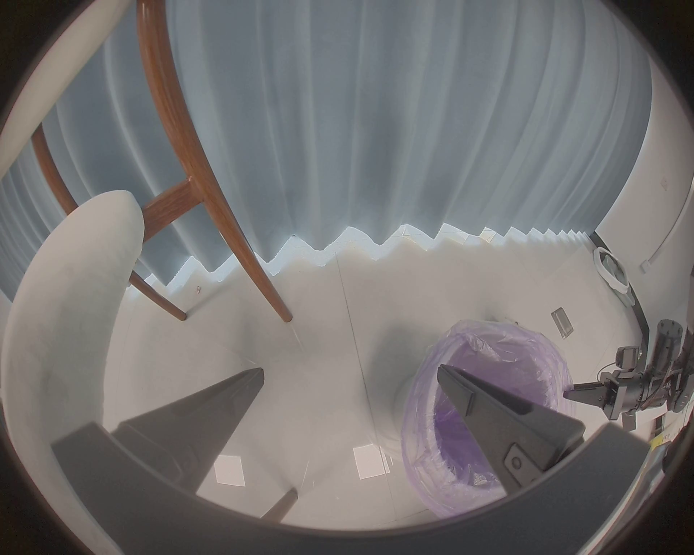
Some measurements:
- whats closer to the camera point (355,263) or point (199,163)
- point (199,163)
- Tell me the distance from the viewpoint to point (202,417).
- 46 mm
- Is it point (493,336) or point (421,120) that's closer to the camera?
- point (493,336)
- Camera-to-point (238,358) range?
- 413 mm
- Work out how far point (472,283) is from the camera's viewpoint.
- 575 mm
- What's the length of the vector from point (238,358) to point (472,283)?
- 748 mm
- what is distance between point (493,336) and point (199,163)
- 419 mm
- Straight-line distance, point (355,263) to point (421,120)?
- 445 mm
